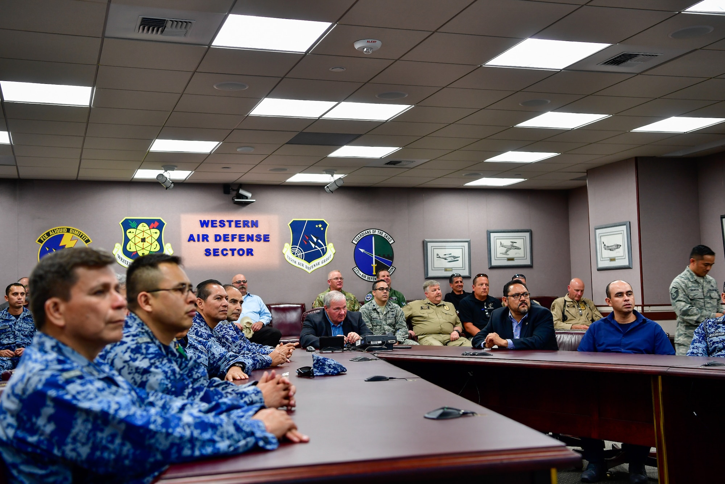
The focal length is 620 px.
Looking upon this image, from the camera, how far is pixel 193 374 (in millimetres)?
2252

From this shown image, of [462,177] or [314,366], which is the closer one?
[314,366]

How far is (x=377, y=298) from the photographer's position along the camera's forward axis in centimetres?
689

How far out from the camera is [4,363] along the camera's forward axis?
569 centimetres

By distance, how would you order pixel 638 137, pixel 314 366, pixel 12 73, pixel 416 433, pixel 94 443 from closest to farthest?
1. pixel 94 443
2. pixel 416 433
3. pixel 314 366
4. pixel 12 73
5. pixel 638 137

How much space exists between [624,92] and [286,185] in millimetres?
5846

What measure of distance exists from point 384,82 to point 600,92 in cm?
216

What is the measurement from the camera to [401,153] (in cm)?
836

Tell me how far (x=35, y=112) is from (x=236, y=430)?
18.3 feet

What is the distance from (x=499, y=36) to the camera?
4.64 metres

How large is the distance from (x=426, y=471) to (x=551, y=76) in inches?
189

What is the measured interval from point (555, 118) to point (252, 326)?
4048 mm

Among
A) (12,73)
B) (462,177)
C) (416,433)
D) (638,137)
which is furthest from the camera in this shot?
(462,177)

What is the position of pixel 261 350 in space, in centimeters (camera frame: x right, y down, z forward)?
(-74, 80, 457)

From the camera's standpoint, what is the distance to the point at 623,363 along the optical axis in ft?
11.7

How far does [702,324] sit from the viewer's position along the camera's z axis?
408cm

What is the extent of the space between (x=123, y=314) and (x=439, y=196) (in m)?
9.91

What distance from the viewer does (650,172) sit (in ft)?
29.3

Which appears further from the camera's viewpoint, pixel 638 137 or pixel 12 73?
pixel 638 137

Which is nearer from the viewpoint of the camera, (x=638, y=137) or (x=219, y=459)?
(x=219, y=459)

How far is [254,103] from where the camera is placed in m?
6.01

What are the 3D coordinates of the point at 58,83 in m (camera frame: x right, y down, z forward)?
(-2.58, -1.34, 5.30)

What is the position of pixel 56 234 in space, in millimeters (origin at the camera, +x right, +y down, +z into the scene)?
(-4583, -114, 9344)
